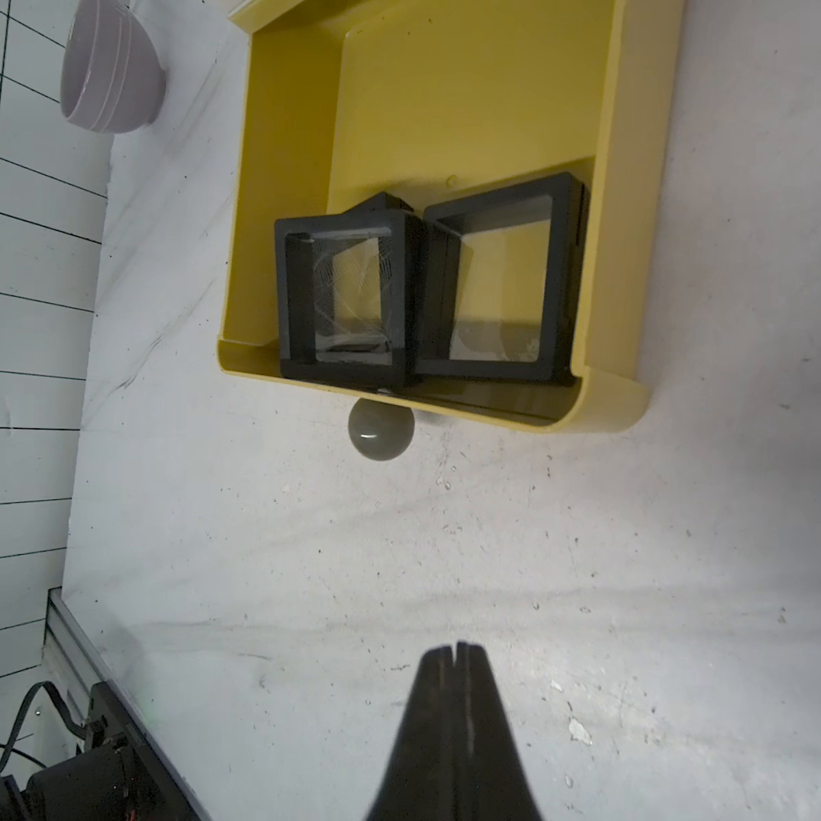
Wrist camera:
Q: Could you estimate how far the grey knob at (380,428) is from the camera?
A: The depth of the grey knob at (380,428) is 19.0 centimeters.
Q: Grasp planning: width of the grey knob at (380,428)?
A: The width across the grey knob at (380,428) works out to 2.8 centimeters.
